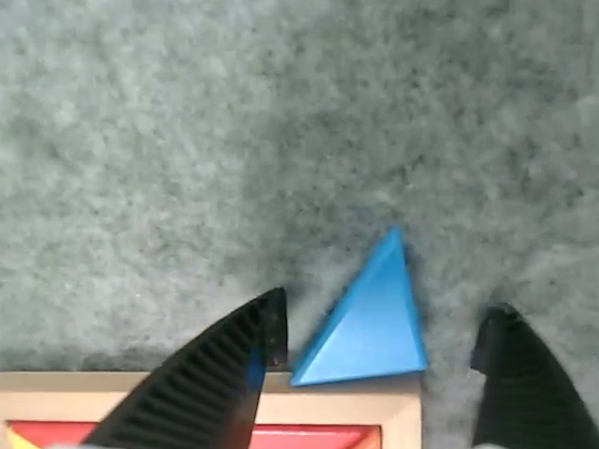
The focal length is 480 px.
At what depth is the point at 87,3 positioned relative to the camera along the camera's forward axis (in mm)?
105

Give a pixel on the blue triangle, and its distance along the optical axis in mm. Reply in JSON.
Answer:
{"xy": [371, 320], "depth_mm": 113}

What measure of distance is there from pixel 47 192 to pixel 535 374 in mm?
117

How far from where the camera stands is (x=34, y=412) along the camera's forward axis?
0.133 metres

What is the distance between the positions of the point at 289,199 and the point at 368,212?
1.9 centimetres

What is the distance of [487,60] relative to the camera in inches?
3.87

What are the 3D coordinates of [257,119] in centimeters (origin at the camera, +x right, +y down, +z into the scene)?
(-0.9, -2.3, 10.9)

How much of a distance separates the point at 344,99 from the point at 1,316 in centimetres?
10.9

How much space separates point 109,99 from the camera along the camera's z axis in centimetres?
11.2

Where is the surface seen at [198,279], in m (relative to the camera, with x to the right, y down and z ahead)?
(-0.026, 0.014, 0.124)

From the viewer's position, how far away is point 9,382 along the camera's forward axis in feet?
0.445

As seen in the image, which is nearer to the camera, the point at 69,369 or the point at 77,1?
the point at 77,1

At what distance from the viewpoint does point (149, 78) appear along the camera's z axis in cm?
10.9

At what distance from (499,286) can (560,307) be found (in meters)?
0.016

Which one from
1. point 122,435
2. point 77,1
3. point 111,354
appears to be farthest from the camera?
point 111,354

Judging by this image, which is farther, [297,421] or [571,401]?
[297,421]

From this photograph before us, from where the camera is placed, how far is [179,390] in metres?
0.090

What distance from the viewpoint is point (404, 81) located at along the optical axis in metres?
0.102
